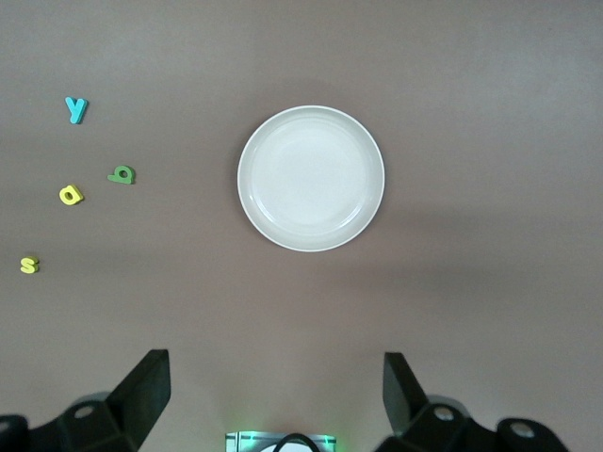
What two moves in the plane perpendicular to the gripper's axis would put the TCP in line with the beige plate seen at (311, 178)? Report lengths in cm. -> 2.5 to the right, 8.7 up
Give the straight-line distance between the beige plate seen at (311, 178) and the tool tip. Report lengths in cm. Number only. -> 36.8
